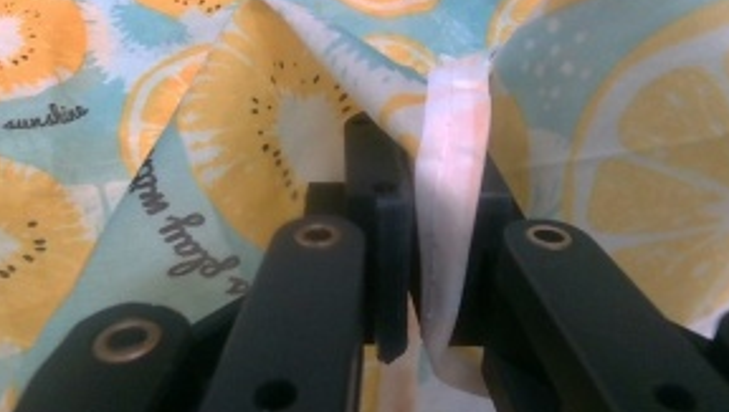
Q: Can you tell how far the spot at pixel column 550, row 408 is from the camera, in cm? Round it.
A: 7 centimeters
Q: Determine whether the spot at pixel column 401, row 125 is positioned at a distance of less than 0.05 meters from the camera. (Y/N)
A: N
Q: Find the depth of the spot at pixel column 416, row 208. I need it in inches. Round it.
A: 4 inches
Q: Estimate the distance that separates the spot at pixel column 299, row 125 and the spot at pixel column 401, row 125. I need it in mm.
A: 32 millimeters
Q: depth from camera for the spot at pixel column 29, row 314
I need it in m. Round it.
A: 0.13 meters
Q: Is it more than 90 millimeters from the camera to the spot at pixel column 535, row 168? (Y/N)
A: Y
